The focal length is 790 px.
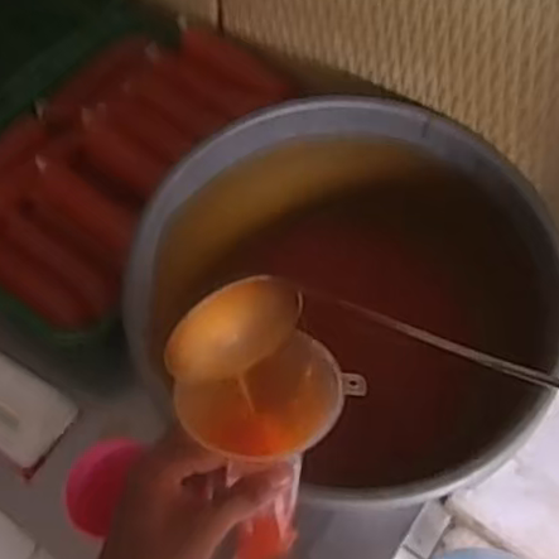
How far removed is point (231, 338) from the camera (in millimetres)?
448

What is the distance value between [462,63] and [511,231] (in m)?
0.169

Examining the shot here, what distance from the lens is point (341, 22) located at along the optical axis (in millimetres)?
740

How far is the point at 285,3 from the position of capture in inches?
30.48

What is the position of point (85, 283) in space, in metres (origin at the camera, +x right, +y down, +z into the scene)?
(-0.192, 0.002, 0.803)

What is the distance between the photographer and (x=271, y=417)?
49.7 cm

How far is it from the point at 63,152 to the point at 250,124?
8.58 inches

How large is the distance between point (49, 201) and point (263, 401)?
1.418 ft

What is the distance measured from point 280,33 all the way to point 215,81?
0.089m

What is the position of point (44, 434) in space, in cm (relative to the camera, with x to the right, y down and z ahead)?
(-22.0, 14.5, 77.3)

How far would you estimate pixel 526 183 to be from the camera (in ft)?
2.363

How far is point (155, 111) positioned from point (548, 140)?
0.408 meters

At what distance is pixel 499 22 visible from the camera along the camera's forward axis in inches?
24.26

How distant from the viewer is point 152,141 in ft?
2.769

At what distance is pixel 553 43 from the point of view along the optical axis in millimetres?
599

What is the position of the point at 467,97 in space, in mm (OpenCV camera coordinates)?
(173, -167, 709)

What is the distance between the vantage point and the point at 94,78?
86.5 cm
